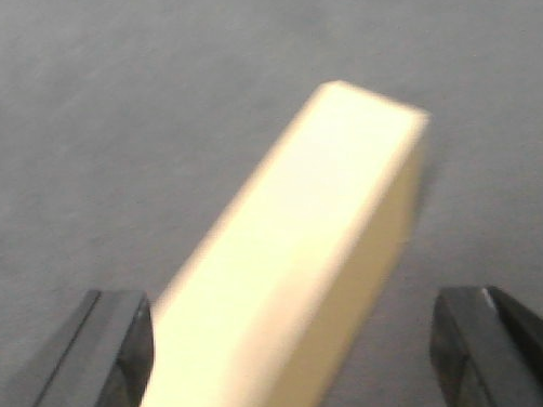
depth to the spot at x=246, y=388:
23.1cm
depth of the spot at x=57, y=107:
54.0cm
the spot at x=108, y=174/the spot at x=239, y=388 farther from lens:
The spot at x=108, y=174
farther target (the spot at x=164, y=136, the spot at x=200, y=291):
The spot at x=164, y=136
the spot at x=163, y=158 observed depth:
48.9cm
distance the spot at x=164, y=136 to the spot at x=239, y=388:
31.7cm
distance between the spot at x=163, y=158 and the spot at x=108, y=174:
5.1cm
